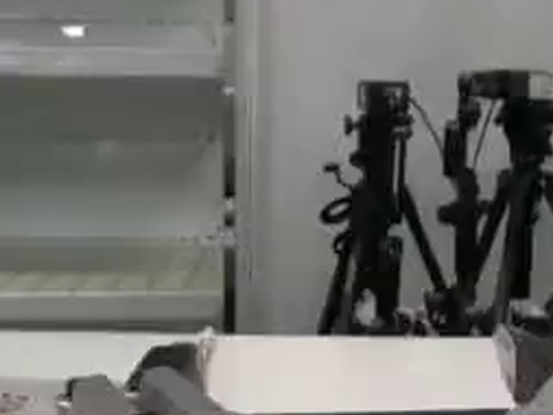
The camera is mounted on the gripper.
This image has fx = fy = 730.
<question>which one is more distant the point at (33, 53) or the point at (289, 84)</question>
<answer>Comparing the point at (33, 53) with the point at (289, 84), the object at greater depth is the point at (289, 84).</answer>
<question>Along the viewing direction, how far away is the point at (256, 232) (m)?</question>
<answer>The point at (256, 232) is at a depth of 1.6 m.</answer>
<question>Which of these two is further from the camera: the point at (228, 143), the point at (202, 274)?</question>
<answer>In this photo, of the point at (228, 143) and the point at (202, 274), the more distant one is the point at (202, 274).</answer>
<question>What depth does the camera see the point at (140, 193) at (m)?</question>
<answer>Relative to the camera, the point at (140, 193) sits at a depth of 1.5 m.</answer>
